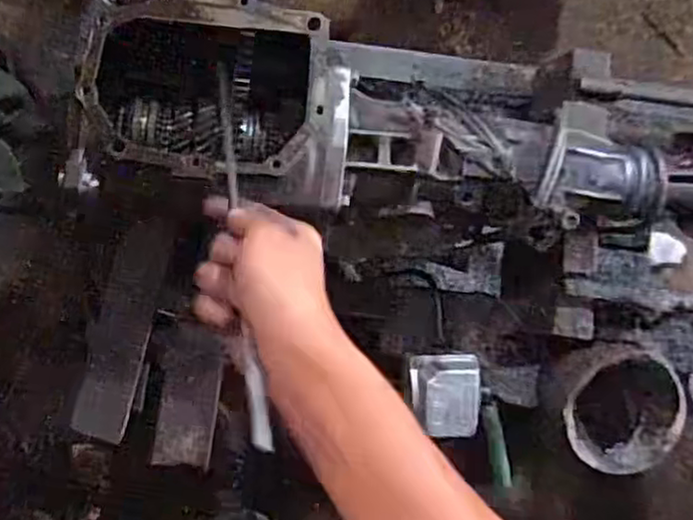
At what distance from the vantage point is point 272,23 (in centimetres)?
54.8

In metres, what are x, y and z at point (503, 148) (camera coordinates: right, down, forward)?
(0.131, -0.100, 0.633)

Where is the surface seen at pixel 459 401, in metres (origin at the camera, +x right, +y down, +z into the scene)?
(0.107, 0.142, 0.749)

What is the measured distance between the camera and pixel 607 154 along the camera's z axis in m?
0.684

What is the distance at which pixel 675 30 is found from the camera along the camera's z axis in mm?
1752

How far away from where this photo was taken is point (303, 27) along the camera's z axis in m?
0.552

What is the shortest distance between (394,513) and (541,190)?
382 millimetres

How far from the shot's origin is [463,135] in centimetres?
63.0

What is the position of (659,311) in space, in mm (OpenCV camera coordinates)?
(301, 47, 766)

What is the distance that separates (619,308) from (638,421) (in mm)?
121

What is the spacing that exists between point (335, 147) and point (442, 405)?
1.041 ft

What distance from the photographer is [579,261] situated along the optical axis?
0.726 m

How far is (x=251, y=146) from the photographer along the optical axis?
59.1 cm

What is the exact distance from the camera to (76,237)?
139.2 cm

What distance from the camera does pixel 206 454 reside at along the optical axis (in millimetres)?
1136
